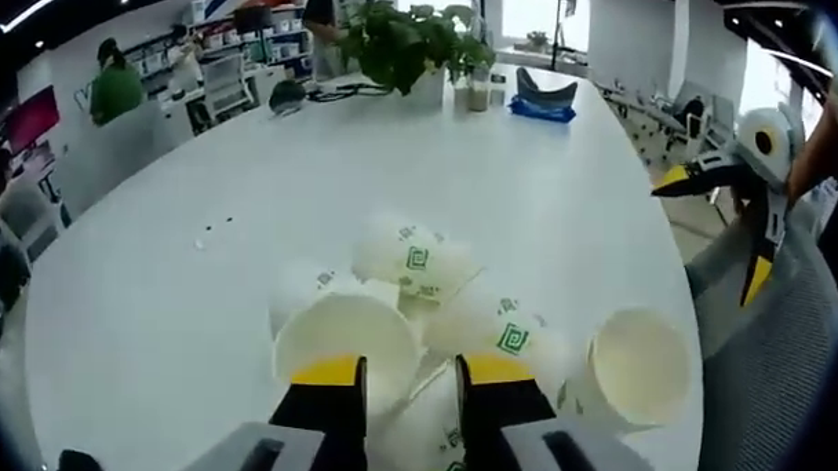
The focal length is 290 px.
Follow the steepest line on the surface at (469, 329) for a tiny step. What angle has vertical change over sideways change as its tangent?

38 deg.

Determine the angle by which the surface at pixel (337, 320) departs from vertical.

62 deg.

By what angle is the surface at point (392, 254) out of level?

39 deg.

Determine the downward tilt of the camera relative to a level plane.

41 deg.

